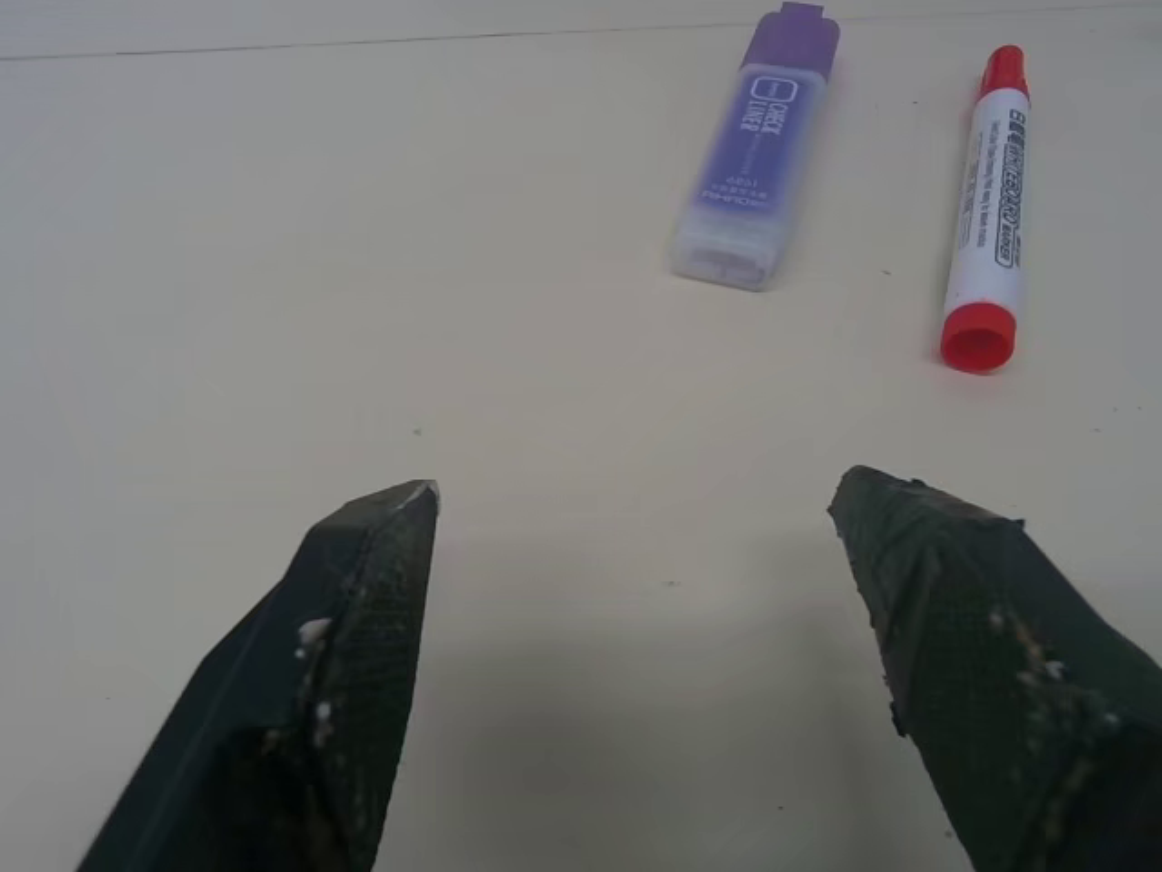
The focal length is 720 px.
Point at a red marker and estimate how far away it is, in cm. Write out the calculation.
Position in the image: (990, 208)
Edges: (959, 207), (1020, 211)
Size in the image = √((1020 - 959)² + (211 - 207)²) = 61 px
Actual size ≈ 1.3 cm
Distance from the camera = focal length · actual size / size in the image = 720 · 1.3 / 61 = 15.3 cm
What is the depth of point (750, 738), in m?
0.103
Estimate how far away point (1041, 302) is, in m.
0.166
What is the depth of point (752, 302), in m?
0.169
